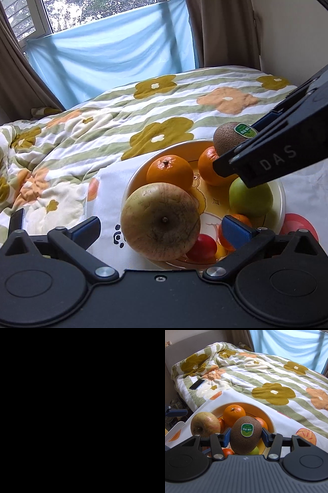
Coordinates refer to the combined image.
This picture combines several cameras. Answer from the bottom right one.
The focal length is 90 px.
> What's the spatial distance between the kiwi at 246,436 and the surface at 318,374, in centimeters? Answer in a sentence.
The straight-line distance between the kiwi at 246,436 and the surface at 318,374 is 115.9 cm.
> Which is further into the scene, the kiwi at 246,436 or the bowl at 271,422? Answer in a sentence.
Given the kiwi at 246,436 and the bowl at 271,422, the farther one from the lens is the bowl.
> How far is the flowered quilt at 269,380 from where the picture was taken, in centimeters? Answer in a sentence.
The distance between the lens and the flowered quilt at 269,380 is 72.5 cm.
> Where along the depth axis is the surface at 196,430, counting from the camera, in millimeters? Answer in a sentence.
The estimated depth of the surface at 196,430 from the camera is 175 mm.
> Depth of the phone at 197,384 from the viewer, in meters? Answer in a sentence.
From the viewpoint of this photo, the phone at 197,384 is 0.697 m away.
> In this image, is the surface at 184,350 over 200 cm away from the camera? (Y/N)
N
